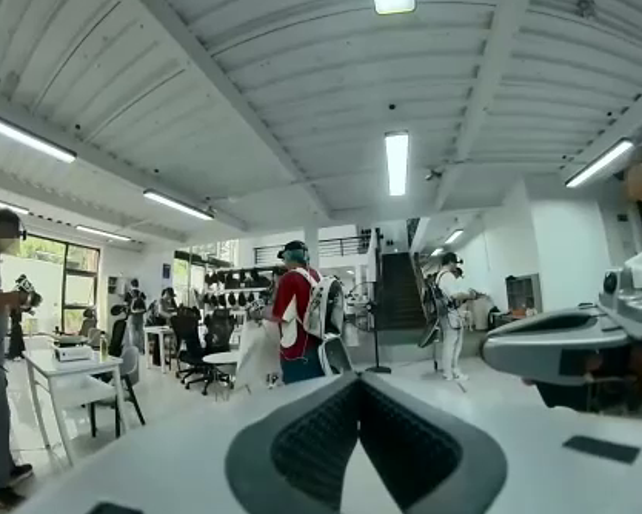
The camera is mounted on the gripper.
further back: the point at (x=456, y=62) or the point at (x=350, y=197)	The point at (x=350, y=197).
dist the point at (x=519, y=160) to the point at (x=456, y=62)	1.89 m.
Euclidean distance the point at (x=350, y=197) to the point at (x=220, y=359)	3.04 m.
